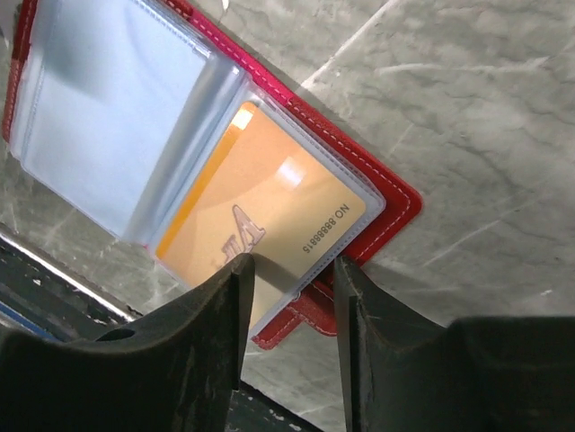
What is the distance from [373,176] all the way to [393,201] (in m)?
0.01

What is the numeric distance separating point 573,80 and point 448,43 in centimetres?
3.5

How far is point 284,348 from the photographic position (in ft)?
0.62

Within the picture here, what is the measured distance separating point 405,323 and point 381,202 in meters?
0.06

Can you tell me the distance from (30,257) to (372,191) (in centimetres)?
20.0

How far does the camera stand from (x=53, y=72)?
14.5cm

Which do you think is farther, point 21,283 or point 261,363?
point 21,283

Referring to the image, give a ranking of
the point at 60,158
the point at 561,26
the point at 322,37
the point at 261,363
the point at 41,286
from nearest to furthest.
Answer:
the point at 561,26
the point at 322,37
the point at 60,158
the point at 261,363
the point at 41,286

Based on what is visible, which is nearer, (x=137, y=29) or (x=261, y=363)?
(x=137, y=29)

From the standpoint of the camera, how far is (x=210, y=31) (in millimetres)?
131

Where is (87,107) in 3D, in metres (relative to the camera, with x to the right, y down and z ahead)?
(-0.073, -0.040, 0.146)

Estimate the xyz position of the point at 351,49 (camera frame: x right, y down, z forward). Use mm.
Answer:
(20, -51, 119)

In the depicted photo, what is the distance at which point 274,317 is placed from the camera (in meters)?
0.16

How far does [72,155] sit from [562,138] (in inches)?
6.84

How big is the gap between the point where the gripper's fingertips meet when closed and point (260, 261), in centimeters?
1.3

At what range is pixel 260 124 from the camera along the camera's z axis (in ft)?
0.43

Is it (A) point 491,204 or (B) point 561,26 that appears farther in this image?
(A) point 491,204

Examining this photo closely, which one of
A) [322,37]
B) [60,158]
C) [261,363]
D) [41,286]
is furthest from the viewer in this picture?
[41,286]

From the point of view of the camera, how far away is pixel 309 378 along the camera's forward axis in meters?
0.19

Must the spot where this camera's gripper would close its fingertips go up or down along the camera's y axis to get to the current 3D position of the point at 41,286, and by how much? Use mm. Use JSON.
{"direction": "down", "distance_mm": 24}

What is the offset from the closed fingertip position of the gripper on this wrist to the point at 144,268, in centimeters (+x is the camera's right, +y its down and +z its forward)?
(-7.3, 0.8, 4.9)

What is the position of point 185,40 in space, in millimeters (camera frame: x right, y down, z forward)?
(-32, -55, 125)

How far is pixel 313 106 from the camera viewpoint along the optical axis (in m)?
0.13

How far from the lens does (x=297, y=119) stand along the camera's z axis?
13.2cm

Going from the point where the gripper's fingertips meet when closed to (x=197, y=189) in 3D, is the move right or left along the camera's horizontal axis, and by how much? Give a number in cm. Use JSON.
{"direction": "left", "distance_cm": 3.7}

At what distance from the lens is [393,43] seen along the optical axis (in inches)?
4.49

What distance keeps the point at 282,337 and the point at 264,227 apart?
0.07 metres
